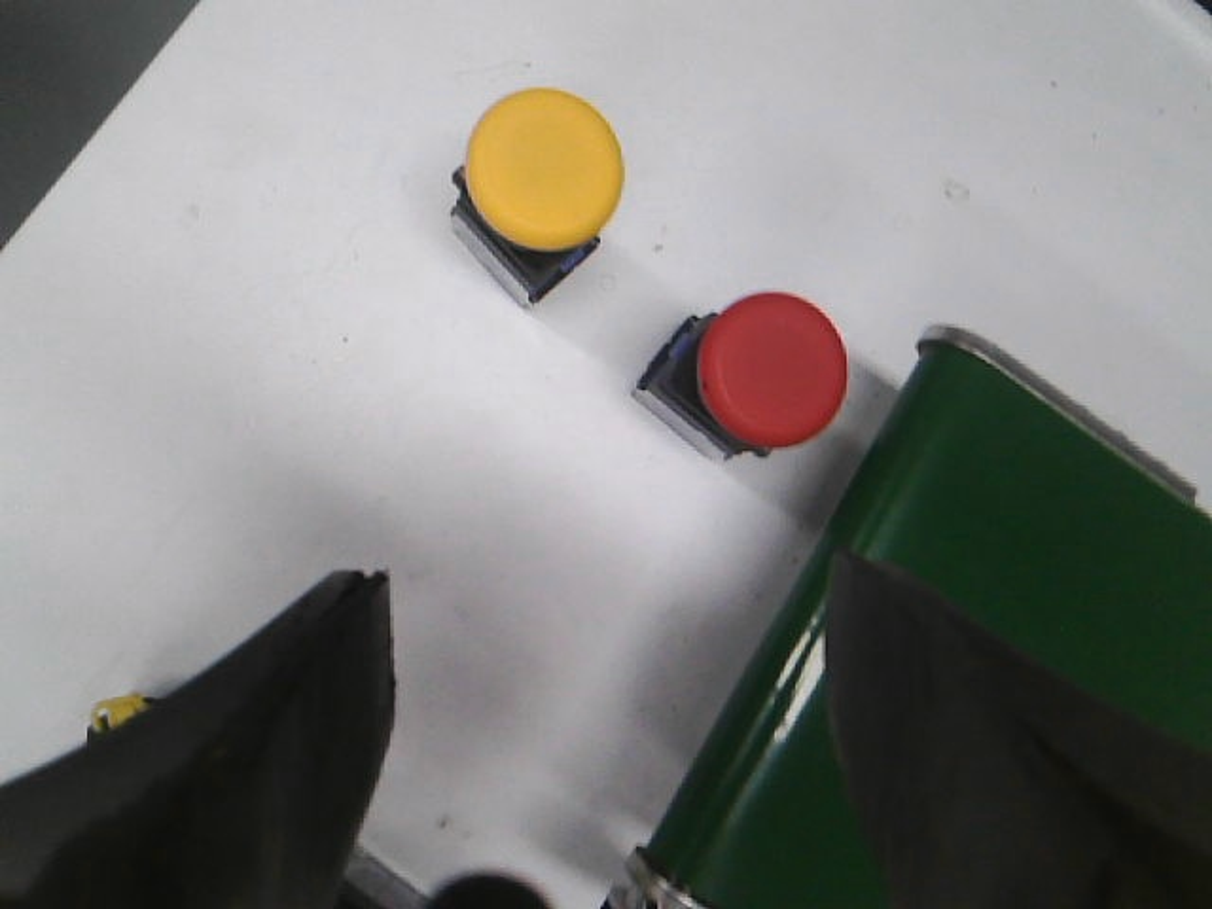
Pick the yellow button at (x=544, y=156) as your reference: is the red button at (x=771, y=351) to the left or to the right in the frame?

right

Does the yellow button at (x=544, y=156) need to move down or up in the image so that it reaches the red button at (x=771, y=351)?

down

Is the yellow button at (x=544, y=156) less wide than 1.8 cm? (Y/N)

N

